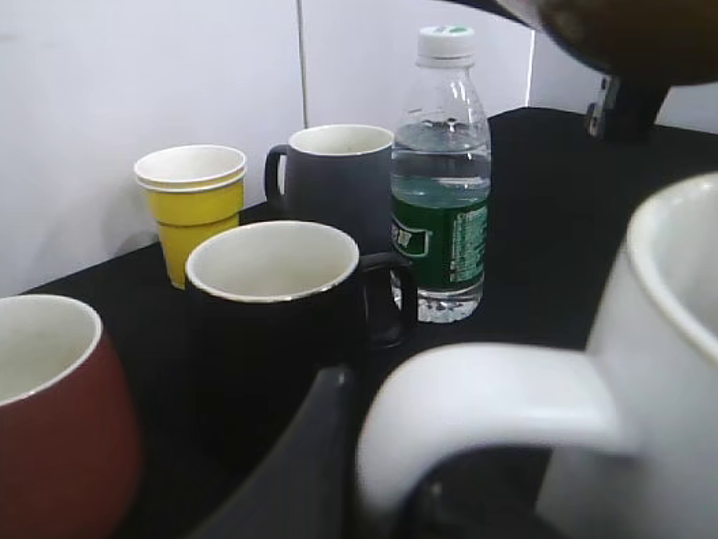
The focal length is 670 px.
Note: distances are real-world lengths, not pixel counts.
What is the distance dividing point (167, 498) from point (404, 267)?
15.5cm

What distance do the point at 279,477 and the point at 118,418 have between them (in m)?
0.21

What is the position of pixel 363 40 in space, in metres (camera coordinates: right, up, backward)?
(0.005, 0.223, -0.641)

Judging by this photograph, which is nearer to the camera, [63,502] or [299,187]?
[63,502]

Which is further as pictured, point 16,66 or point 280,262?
point 16,66

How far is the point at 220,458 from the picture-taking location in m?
0.31

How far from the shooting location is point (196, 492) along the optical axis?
0.30 metres

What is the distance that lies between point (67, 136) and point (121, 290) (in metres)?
0.11

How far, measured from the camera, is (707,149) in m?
0.71

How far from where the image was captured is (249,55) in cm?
54.9

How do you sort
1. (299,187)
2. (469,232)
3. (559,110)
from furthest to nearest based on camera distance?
(559,110) → (299,187) → (469,232)

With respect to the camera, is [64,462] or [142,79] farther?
[142,79]

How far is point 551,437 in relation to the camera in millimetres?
79

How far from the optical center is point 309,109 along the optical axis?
618 mm

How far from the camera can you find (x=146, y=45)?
0.48m

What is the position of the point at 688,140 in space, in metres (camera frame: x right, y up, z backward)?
(0.362, 0.142, -0.737)

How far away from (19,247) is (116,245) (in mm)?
70

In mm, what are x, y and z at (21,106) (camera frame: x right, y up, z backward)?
(-219, 105, -431)

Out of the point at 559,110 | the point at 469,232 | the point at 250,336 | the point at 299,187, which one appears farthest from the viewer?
the point at 559,110

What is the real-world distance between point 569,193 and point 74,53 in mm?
420

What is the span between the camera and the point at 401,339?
14.72 inches

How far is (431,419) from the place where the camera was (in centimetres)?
7.8

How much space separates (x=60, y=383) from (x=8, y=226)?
255 mm
